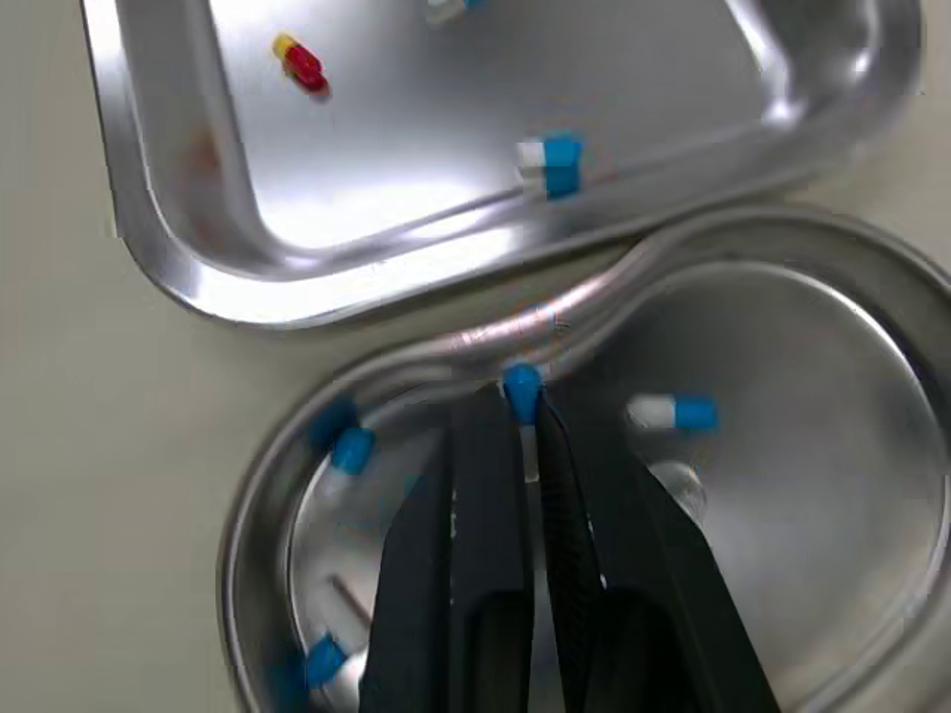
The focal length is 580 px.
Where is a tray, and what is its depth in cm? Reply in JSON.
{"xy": [278, 207], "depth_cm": 17.1}
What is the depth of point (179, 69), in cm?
17.2
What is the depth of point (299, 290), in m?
0.139
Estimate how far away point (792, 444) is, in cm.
14.6
